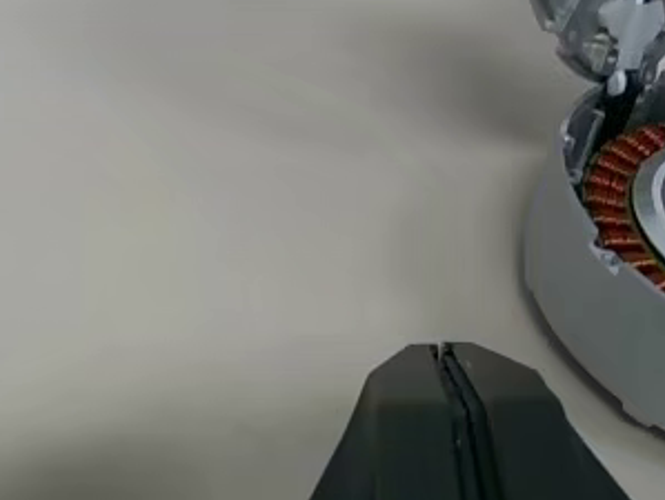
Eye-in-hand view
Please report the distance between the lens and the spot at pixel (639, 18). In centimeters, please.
About 17.9 cm.
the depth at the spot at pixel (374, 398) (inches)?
About 3.1 in.
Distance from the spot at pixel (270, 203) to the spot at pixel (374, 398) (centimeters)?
About 10.7 cm.
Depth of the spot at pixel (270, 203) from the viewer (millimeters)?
About 182 mm.
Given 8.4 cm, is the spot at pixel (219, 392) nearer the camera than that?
No.
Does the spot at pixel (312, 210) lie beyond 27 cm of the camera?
No.
